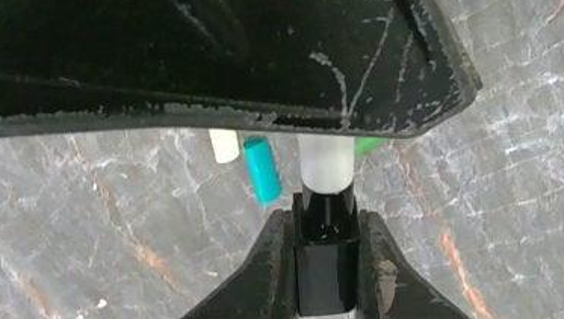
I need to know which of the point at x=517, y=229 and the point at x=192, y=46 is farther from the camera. The point at x=517, y=229.
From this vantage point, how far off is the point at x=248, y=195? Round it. ~33 cm.
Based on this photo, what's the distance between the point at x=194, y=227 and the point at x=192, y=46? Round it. ~28 cm.
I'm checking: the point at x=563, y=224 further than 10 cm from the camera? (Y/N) Y.
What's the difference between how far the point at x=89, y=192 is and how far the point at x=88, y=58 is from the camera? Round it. ~29 cm.
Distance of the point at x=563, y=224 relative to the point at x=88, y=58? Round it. ~26 cm.
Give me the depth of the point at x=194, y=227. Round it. ~35 cm.
